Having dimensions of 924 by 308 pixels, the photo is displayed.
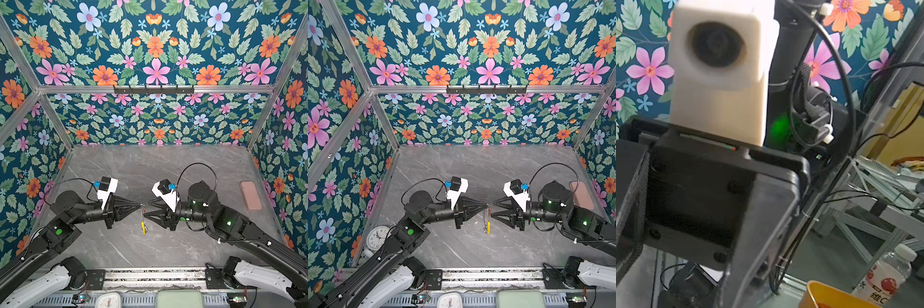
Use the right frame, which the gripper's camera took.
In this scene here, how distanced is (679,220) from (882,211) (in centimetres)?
69.2

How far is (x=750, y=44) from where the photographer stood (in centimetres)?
12.0

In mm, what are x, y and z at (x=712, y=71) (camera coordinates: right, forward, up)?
(-23, 131, 30)

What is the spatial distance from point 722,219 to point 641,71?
575mm

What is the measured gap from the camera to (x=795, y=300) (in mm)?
831

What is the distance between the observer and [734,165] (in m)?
0.167

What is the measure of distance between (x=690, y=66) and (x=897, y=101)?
71.4 centimetres

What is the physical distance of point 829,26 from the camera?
0.731 meters

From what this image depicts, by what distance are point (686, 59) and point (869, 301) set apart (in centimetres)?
86.2

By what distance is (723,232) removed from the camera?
7.27 inches

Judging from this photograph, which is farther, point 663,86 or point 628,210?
point 663,86

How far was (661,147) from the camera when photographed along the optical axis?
160 mm

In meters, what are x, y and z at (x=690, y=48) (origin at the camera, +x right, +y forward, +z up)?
(-0.029, 0.124, 0.038)

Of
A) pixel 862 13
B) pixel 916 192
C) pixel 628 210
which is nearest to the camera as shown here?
pixel 628 210

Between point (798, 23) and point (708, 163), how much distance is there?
11.0 centimetres

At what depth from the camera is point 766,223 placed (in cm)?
15.0

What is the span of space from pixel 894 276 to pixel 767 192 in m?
0.851

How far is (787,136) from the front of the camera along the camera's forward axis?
291 mm

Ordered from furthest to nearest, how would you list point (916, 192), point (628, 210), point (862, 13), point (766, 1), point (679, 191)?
point (862, 13) > point (916, 192) > point (679, 191) > point (628, 210) > point (766, 1)

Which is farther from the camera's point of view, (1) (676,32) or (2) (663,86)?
(2) (663,86)

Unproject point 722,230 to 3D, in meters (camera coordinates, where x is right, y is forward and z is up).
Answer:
(-0.026, 0.184, -0.040)

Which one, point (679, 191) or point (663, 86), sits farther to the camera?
point (663, 86)

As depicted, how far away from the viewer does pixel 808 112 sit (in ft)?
0.986
